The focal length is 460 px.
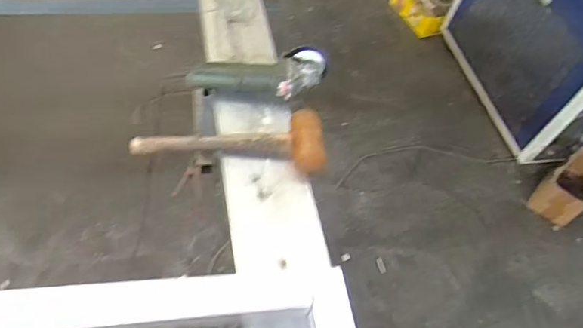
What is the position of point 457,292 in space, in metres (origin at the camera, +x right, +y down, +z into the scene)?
(0.474, 0.372, 1.436)

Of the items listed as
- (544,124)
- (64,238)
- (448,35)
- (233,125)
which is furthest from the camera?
(448,35)

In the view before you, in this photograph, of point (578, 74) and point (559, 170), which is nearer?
point (578, 74)

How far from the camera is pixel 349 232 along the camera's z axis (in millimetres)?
1456

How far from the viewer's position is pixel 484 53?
1.774m

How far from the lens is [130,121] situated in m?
1.595

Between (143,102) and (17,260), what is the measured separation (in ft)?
2.209

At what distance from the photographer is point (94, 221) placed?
137.7cm

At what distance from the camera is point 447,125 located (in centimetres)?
191.6

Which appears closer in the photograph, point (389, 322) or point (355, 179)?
point (389, 322)

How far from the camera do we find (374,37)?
6.323ft

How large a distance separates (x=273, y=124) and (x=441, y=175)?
40.42 inches

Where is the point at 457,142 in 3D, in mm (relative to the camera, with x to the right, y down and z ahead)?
(632, -86, 1883)

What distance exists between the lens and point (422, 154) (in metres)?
1.774

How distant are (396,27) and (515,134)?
0.607 meters

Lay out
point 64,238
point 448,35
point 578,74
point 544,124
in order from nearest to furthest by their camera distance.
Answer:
point 64,238
point 578,74
point 544,124
point 448,35

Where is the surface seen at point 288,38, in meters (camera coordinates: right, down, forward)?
(-0.018, -0.564, 2.053)

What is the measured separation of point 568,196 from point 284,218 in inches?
46.55

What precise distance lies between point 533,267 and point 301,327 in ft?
3.583

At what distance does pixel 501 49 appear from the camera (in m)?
1.690

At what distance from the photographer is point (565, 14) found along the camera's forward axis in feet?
4.572

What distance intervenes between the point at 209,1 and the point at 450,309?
108.2 centimetres

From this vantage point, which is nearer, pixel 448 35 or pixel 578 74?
pixel 578 74
